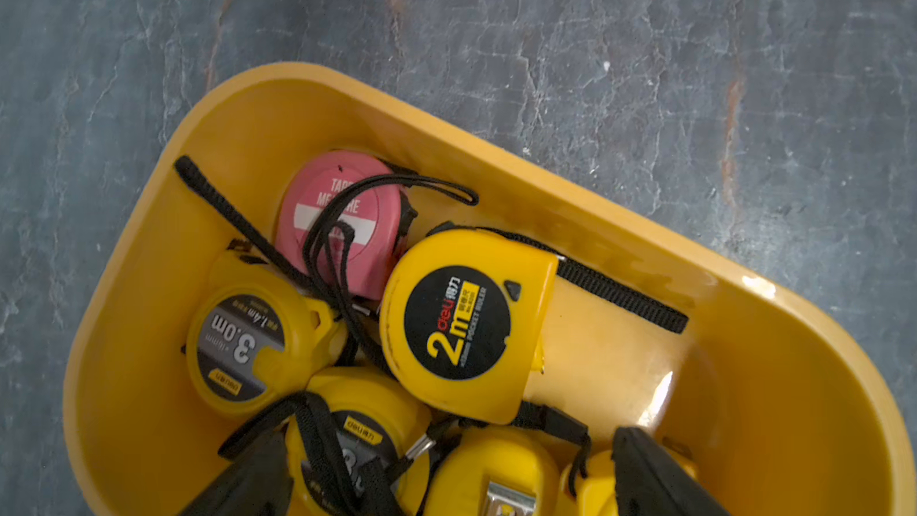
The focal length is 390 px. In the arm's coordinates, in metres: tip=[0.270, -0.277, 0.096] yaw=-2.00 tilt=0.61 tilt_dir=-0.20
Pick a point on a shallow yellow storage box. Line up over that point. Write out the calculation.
Shallow yellow storage box: at (761, 388)
Spot straight below the gripper: (459, 414)
Gap right in the image ~ 0.101 m
Gap up in the image ~ 0.005 m
Image right, in the arm's axes = (cos(yaw), sin(yaw)) = (cos(-2.00), sin(-2.00)) = (-0.416, -0.909)
Image up, in the arm's axes = (-sin(yaw), cos(yaw)) = (0.909, -0.416)
Move = gap right * image right + gap up * image up = 0.101 * (-0.416, -0.909) + 0.005 * (0.909, -0.416) = (-0.037, -0.094) m
Goal = tip + move = (0.270, -0.277) + (-0.037, -0.094) = (0.233, -0.371) m
Distance to move = sqrt((-0.037)**2 + (-0.094)**2) = 0.101 m
Lined up before moving (within 0.02 m)? 0.101 >= 0.02, so no
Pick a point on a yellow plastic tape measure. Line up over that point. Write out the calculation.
Yellow plastic tape measure: at (383, 417)
Spot straight below the gripper: (459, 414)
Gap right in the image ~ -0.031 m
Gap up in the image ~ -0.009 m
Image right, in the arm's axes = (cos(yaw), sin(yaw)) = (cos(-2.00), sin(-2.00)) = (-0.416, -0.909)
Image up, in the arm's axes = (-sin(yaw), cos(yaw)) = (0.909, -0.416)
Move = gap right * image right + gap up * image up = -0.031 * (-0.416, -0.909) + (-0.009) * (0.909, -0.416) = (0.005, 0.032) m
Goal = tip + move = (0.270, -0.277) + (0.005, 0.032) = (0.275, -0.245) m
Distance to move = sqrt(0.005**2 + 0.032**2) = 0.032 m
Lined up before moving (within 0.02 m)? 0.032 >= 0.02, so no
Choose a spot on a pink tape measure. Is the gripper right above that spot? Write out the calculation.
Pink tape measure: at (379, 215)
Spot straight below the gripper: (459, 414)
Gap right in the image ~ -0.036 m
Gap up in the image ~ 0.065 m
Image right, in the arm's axes = (cos(yaw), sin(yaw)) = (cos(-2.00), sin(-2.00)) = (-0.416, -0.909)
Image up, in the arm's axes = (-sin(yaw), cos(yaw)) = (0.909, -0.416)
Move = gap right * image right + gap up * image up = -0.036 * (-0.416, -0.909) + 0.065 * (0.909, -0.416) = (0.074, 0.006) m
Goal = tip + move = (0.270, -0.277) + (0.074, 0.006) = (0.344, -0.271) m
Distance to move = sqrt(0.074**2 + 0.006**2) = 0.074 m
Lined up (within 0.02 m)? 0.074 >= 0.02, so no
